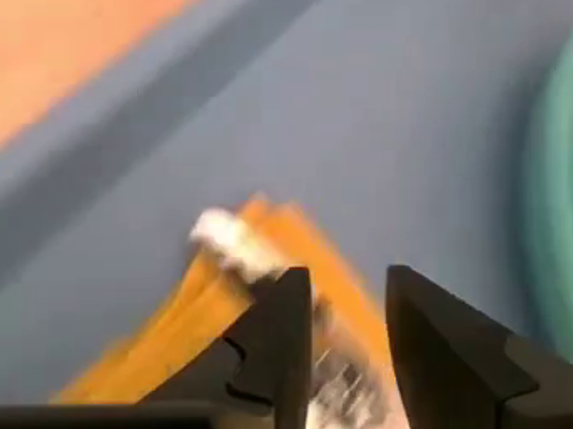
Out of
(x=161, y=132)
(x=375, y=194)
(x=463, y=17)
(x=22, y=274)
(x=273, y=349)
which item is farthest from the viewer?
(x=463, y=17)

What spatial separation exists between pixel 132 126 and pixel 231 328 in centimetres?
7.6

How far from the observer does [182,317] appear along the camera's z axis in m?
0.13

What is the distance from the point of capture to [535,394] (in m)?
0.06

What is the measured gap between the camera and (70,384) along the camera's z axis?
0.387 feet

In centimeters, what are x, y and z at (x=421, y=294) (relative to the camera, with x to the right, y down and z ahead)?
(2.3, 1.3, 9.1)

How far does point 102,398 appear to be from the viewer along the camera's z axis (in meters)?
0.12

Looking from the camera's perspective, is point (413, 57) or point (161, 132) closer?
point (161, 132)

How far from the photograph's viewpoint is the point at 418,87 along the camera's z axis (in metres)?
0.19

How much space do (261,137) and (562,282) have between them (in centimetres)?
10.0

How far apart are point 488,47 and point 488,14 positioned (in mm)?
17

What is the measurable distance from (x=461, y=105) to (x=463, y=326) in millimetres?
141

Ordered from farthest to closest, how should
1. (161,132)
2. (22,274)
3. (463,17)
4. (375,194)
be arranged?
(463,17)
(375,194)
(161,132)
(22,274)

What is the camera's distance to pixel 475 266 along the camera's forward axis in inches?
7.23

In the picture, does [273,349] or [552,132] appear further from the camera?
[552,132]

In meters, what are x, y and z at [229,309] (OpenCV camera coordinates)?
(-0.014, 0.023, 0.133)

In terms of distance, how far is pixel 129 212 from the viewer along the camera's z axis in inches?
5.18

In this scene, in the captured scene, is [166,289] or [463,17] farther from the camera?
[463,17]

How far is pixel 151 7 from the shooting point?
14.8cm

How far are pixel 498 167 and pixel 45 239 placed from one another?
0.517 feet

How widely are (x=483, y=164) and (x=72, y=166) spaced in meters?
0.14

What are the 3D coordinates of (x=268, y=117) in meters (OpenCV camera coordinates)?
(-0.005, -0.028, 0.158)

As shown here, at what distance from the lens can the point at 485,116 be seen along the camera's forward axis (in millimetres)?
205
